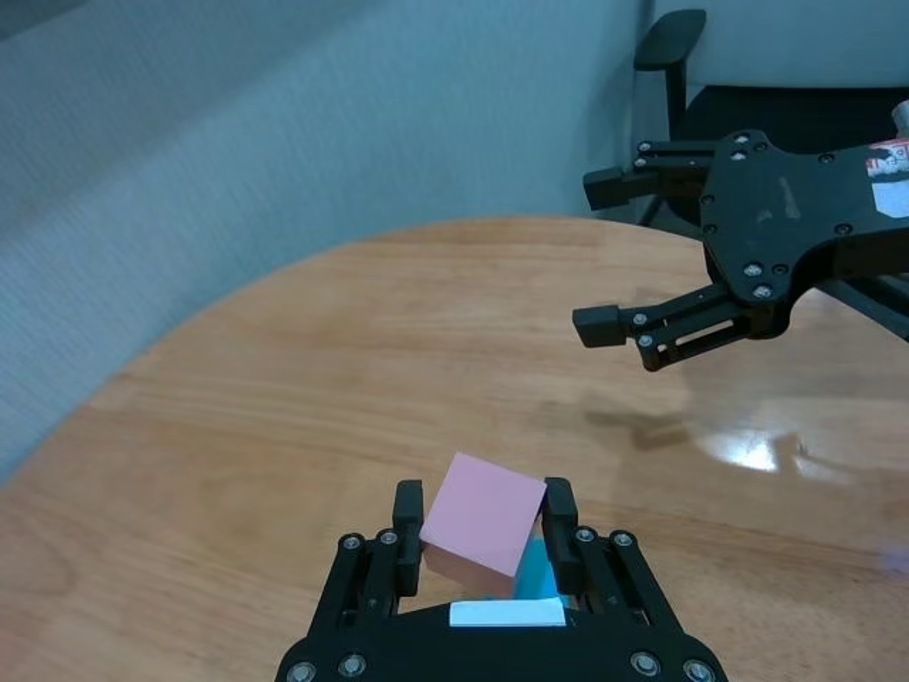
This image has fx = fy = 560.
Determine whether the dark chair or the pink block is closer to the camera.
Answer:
the pink block
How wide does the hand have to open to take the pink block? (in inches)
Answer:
approx. 1.1 inches
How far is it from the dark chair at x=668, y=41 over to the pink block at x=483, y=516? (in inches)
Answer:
approx. 41.9 inches
